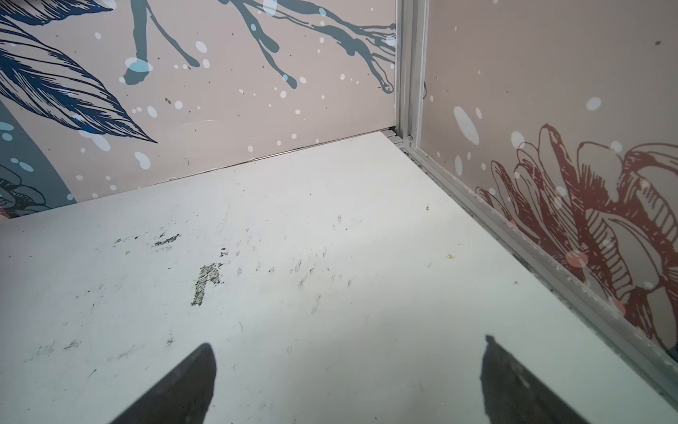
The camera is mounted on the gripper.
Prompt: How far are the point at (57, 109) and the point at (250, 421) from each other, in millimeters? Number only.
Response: 468

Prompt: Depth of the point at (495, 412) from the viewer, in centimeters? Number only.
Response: 8.5

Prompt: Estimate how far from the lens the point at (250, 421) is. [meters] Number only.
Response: 0.178

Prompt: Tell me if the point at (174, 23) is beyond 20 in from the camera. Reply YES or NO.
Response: NO

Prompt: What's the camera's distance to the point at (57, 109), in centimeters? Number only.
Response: 38.0

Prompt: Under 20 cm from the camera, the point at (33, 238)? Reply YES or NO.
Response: NO

